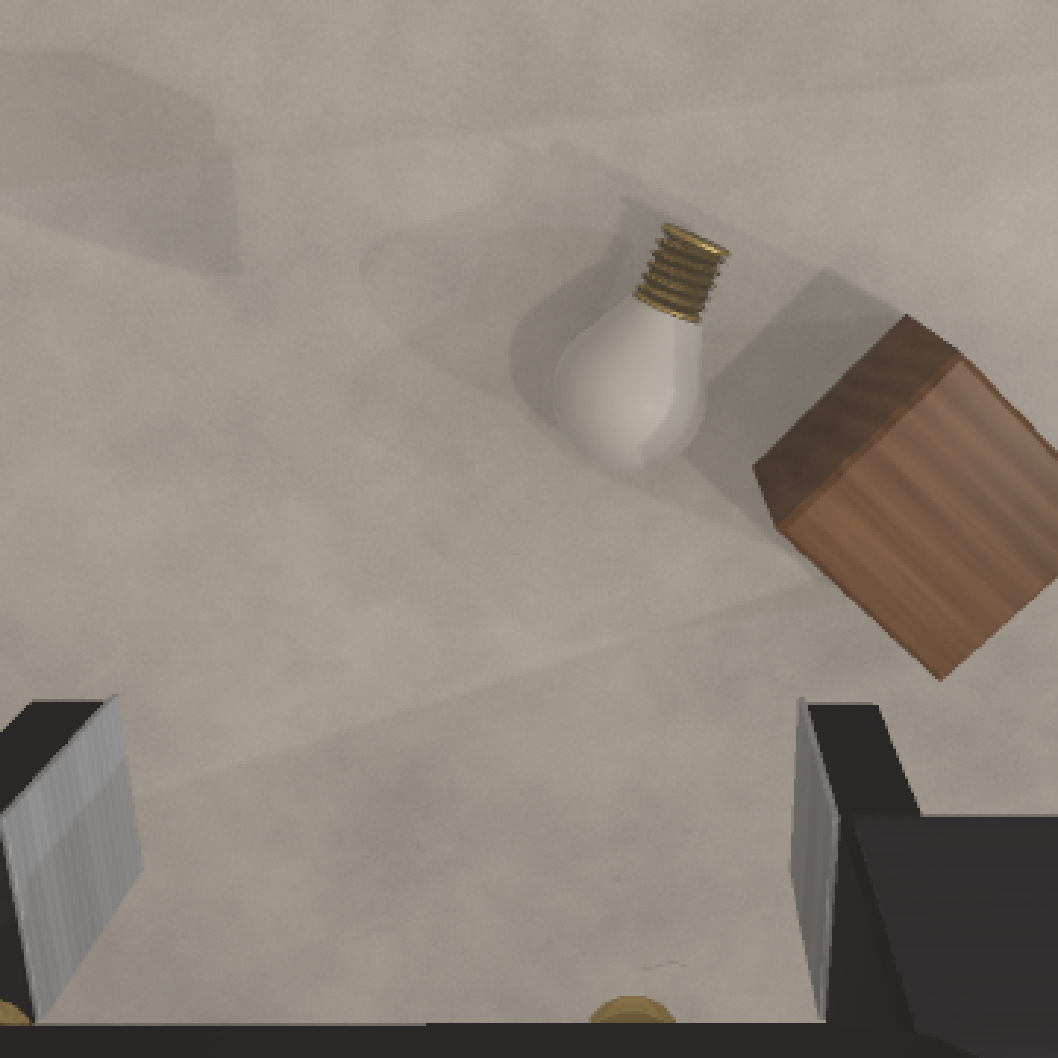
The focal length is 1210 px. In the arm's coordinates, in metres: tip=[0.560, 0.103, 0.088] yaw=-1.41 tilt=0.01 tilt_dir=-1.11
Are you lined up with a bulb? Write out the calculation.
Bulb: at (642, 362)
Spot straight below the gripper: (555, 415)
Offset right in the image ~ 0.019 m
Offset up in the image ~ 0.015 m
Image right, in the arm's axes = (cos(yaw), sin(yaw)) = (cos(-1.41), sin(-1.41)) = (0.160, -0.987)
Image up, in the arm's axes = (-sin(yaw), cos(yaw)) = (0.987, 0.160)
Move = offset right * image right + offset up * image up = 0.019 * (0.160, -0.987) + 0.015 * (0.987, 0.160) = (0.018, -0.016) m
Target = tip + move = (0.560, 0.103) + (0.018, -0.016) = (0.578, 0.087) m
Distance to move = sqrt(0.018**2 + (-0.016)**2) = 0.024 m
Lined up (within 0.02 m)? 0.024 >= 0.02, so no
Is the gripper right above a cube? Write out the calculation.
Cube: at (930, 498)
Spot straight below the gripper: (555, 415)
Offset right in the image ~ 0.079 m
Offset up in the image ~ -0.009 m
Image right, in the arm's axes = (cos(yaw), sin(yaw)) = (cos(-1.41), sin(-1.41)) = (0.160, -0.987)
Image up, in the arm's axes = (-sin(yaw), cos(yaw)) = (0.987, 0.160)
Move = offset right * image right + offset up * image up = 0.079 * (0.160, -0.987) + (-0.009) * (0.987, 0.160) = (0.004, -0.079) m
Target = tip + move = (0.560, 0.103) + (0.004, -0.079) = (0.564, 0.024) m
Distance to move = sqrt(0.004**2 + (-0.079)**2) = 0.079 m
Lined up (within 0.02 m)? 0.079 >= 0.02, so no
